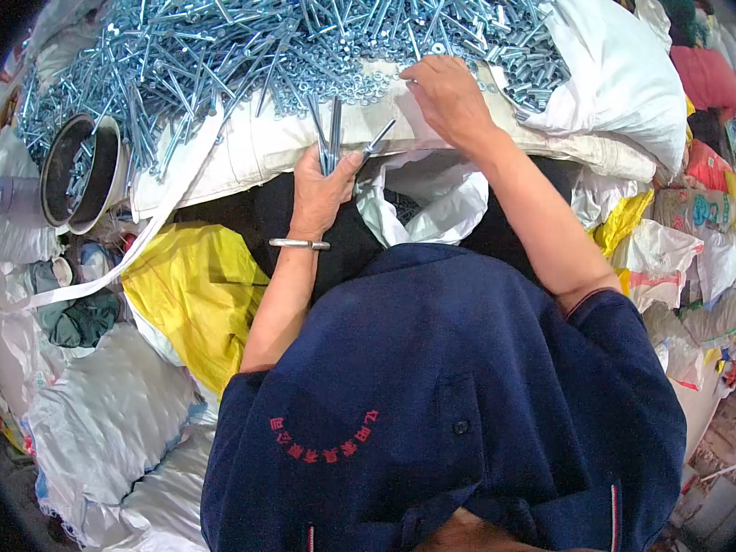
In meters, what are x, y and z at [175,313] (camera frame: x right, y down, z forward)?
(-0.348, 0.069, 0.423)

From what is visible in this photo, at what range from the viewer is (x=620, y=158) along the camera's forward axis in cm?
36.4

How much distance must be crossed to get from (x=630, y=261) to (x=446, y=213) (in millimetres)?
598

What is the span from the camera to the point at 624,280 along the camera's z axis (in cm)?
46.8

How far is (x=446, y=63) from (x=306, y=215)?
24.7cm

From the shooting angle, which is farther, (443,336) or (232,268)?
(232,268)

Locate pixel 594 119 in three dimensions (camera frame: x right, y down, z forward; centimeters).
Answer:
(35.5, -24.9, 28.7)

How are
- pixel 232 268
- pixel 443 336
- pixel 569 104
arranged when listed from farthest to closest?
1. pixel 232 268
2. pixel 569 104
3. pixel 443 336

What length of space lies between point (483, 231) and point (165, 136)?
573 mm

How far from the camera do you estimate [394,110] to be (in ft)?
1.118

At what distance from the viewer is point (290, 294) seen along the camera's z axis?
336mm

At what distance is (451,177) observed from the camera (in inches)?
22.11

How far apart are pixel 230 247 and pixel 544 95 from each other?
62.1 cm

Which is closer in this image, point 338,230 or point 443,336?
point 443,336

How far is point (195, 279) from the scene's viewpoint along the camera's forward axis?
44.2 centimetres

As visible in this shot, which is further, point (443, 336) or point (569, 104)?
point (569, 104)

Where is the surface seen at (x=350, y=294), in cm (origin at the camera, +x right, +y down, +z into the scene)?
(-1.9, 2.0, 30.8)

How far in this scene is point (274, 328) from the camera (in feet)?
1.087

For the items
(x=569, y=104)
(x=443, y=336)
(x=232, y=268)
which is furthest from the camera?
(x=232, y=268)

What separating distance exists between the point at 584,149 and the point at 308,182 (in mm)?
476

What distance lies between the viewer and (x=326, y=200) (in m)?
0.332

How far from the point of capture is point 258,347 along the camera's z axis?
0.335 m

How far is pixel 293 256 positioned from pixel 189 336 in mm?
281
